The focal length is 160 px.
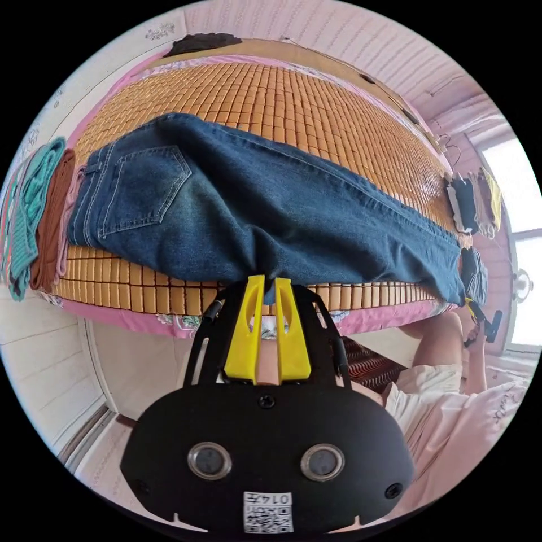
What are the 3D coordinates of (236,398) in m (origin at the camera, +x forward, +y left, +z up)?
(0.046, 0.014, -0.043)

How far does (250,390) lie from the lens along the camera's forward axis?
4.9 centimetres

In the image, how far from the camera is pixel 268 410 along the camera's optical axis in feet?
0.140

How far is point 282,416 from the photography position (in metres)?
0.041

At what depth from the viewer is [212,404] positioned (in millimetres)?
43

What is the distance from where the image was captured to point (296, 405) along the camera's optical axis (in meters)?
0.044

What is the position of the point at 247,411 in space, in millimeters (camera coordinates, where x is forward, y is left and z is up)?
(42, 9, -45)

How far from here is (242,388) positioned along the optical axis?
1.94 inches

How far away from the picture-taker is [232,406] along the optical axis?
0.142ft

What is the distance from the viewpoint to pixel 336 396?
0.046m

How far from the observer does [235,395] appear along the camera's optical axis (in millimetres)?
47
